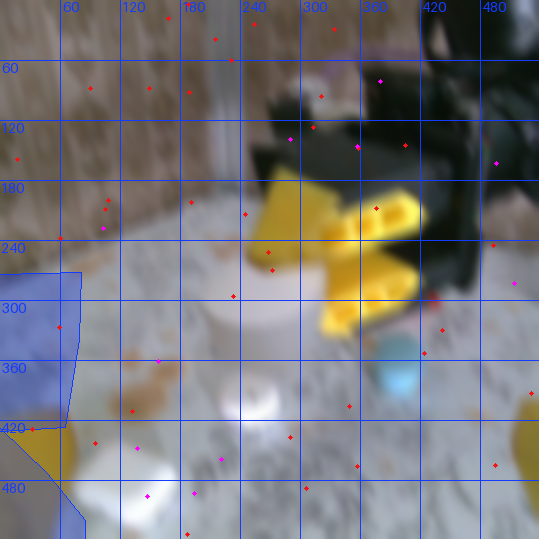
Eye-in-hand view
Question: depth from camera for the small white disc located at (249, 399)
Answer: I'd estimate 33.5cm.

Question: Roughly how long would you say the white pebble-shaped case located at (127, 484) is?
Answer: Looks like 5.7cm.

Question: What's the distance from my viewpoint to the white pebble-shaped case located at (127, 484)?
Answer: Somewhere near 26.8cm.

